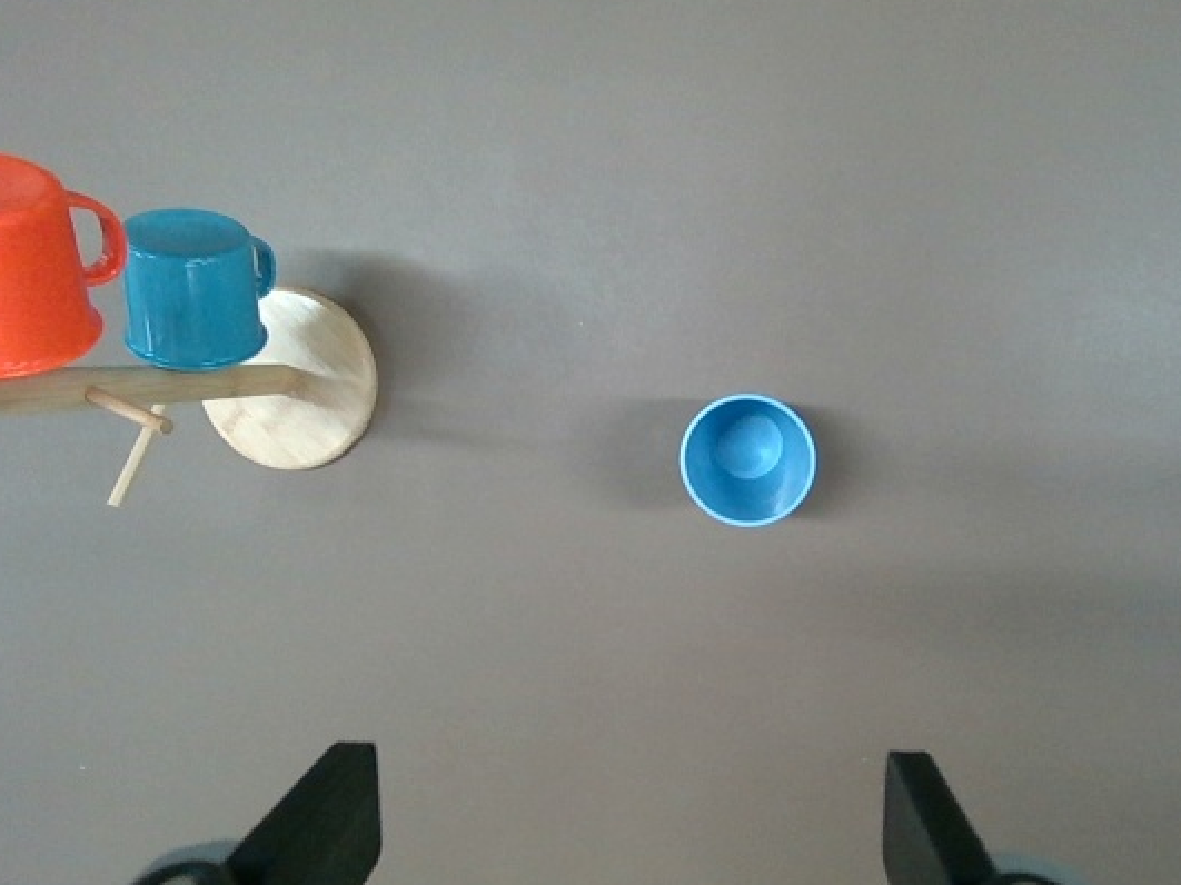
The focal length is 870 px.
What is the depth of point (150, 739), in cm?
67.6
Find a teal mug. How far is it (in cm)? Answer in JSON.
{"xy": [199, 276], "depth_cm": 46.8}
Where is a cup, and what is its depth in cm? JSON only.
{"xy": [748, 448], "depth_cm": 60.6}
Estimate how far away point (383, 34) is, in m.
0.593
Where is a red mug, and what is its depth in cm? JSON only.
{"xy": [36, 321], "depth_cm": 35.7}
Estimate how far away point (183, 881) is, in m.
0.105
